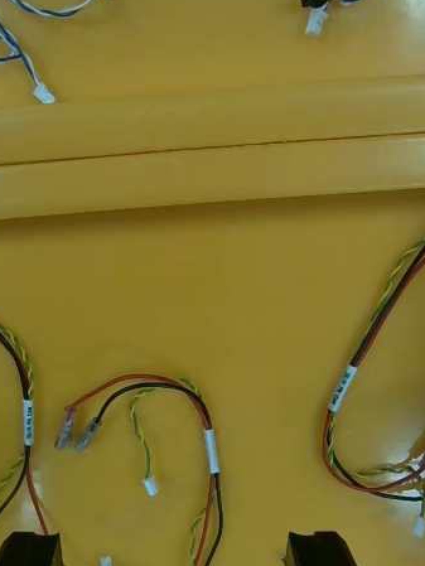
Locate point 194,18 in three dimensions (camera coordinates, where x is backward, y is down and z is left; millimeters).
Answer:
(-193, -100, 7)

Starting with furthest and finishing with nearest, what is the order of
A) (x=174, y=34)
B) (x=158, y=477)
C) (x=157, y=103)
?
(x=158, y=477) > (x=174, y=34) > (x=157, y=103)

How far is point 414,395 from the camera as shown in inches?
9.56

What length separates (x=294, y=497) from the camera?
0.832 ft

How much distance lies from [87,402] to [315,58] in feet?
0.59

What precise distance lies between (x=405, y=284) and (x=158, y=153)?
0.14 m

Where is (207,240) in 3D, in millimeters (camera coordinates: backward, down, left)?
(-218, -18, 2)

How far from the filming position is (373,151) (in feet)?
0.48

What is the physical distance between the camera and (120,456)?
242 millimetres

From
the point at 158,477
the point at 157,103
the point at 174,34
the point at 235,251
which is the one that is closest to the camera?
the point at 157,103

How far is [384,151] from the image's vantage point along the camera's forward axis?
0.483ft

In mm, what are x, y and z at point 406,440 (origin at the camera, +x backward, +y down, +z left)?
(-249, 78, -96)

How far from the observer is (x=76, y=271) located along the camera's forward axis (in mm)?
217

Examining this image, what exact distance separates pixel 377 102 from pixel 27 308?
0.16 metres

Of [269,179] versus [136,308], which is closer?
[269,179]

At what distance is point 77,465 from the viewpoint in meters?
0.24

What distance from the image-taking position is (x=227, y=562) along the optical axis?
0.26 m

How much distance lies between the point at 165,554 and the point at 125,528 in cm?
2.7

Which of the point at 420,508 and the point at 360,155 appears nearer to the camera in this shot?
the point at 360,155

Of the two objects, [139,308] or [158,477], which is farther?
[158,477]

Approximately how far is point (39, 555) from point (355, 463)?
19.1 cm

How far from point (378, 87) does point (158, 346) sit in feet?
0.45

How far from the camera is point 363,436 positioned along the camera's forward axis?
24.7 cm
